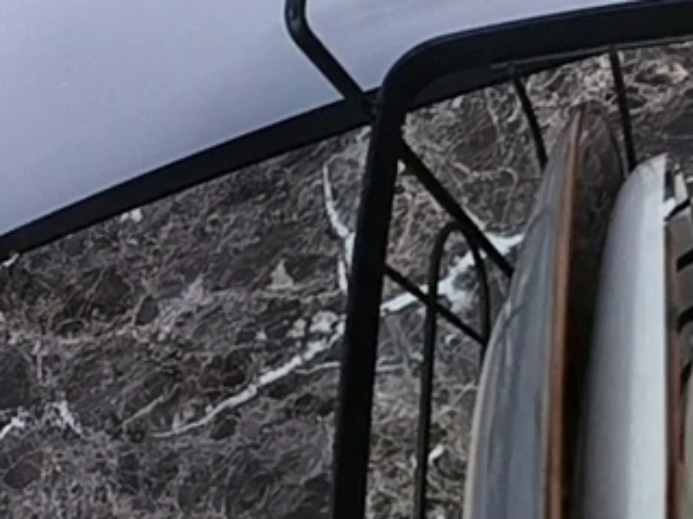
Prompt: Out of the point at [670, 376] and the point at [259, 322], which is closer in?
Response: The point at [670, 376].

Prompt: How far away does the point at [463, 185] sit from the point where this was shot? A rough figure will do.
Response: 346 mm.

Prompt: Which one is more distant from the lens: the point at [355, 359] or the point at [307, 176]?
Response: The point at [307, 176].

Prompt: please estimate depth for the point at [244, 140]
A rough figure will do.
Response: 417 mm.

